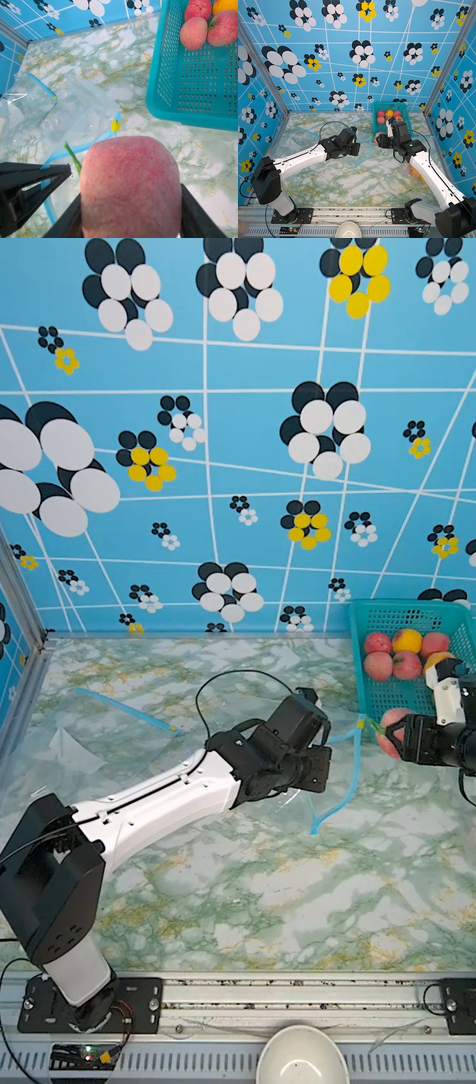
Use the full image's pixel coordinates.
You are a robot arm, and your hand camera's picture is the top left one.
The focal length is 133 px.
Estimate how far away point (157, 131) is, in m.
0.317
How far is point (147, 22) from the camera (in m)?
0.430
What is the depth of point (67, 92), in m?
0.456
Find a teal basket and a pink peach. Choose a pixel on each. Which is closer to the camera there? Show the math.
Teal basket: pixel (198, 123), depth: about 19.5 cm
Pink peach: pixel (130, 181), depth: about 6.5 cm
Depths: 6.5 < 19.5
Closer: pink peach
